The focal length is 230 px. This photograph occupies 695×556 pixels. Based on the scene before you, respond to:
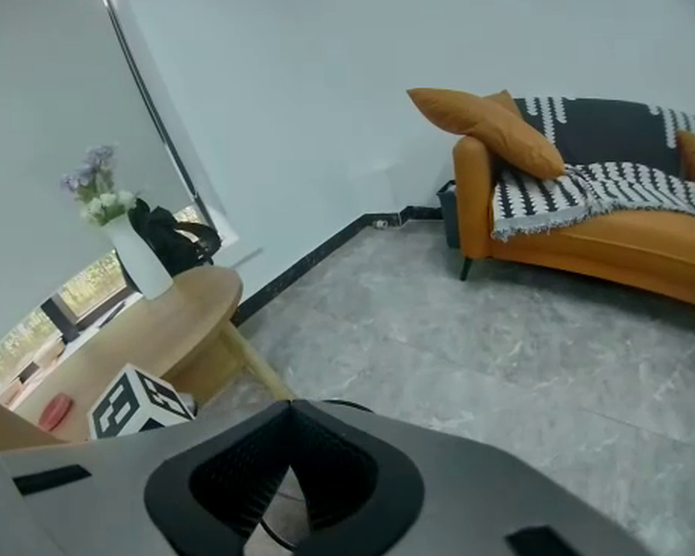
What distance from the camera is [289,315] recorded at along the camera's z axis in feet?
3.387

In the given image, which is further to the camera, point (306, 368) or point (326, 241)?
point (326, 241)

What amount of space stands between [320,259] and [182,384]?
1165mm

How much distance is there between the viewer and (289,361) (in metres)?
0.793

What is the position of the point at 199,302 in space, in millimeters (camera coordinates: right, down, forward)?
(-285, 47, 381)

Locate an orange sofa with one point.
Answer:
(603,252)

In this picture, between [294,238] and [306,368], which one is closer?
[306,368]

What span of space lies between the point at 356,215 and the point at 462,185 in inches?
38.51

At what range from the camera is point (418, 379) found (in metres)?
0.630

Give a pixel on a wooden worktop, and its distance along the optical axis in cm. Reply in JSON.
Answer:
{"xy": [156, 324], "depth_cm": 35.2}

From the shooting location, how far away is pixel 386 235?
147.9cm

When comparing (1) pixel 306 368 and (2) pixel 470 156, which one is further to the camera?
(1) pixel 306 368

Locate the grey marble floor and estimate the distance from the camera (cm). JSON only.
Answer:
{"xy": [497, 349], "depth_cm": 64.1}

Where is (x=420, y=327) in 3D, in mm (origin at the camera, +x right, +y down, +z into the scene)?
(254, 170, 792)

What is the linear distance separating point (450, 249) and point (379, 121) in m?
0.866

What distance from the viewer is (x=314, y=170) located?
4.076 ft

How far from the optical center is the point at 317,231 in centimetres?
135.0

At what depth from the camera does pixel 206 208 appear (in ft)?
3.299

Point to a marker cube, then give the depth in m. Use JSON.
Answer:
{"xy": [137, 403], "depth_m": 0.090}

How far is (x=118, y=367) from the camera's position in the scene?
0.847 ft

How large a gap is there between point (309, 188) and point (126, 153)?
95.8 centimetres
